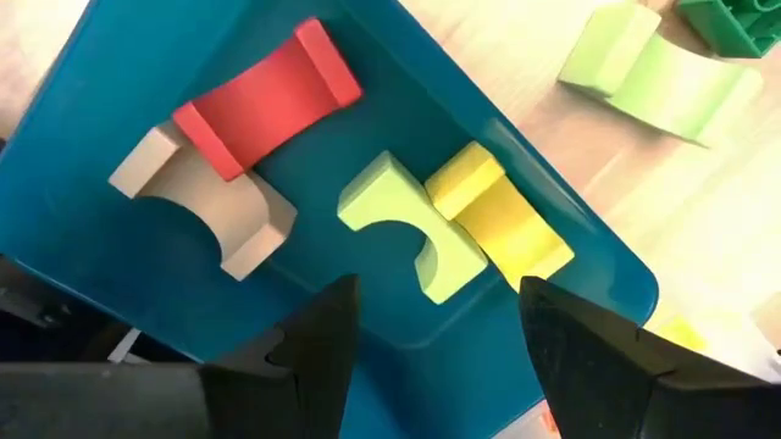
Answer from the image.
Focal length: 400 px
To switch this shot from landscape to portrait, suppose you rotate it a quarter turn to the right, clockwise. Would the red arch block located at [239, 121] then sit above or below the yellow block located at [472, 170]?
above
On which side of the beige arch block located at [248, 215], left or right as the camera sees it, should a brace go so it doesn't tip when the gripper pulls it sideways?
right
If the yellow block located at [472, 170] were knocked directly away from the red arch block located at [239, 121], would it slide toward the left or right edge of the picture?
right
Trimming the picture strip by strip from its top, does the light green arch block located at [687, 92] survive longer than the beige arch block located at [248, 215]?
no
